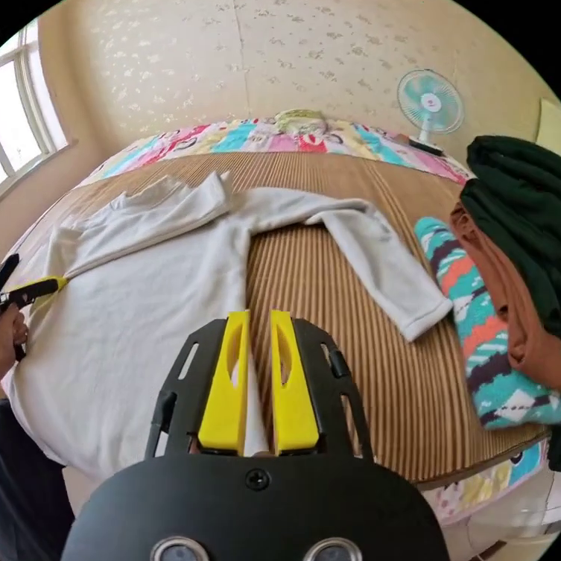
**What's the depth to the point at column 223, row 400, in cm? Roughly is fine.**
6 cm

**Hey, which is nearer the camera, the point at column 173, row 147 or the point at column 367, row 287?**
the point at column 367, row 287

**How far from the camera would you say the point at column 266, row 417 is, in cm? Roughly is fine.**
14 cm

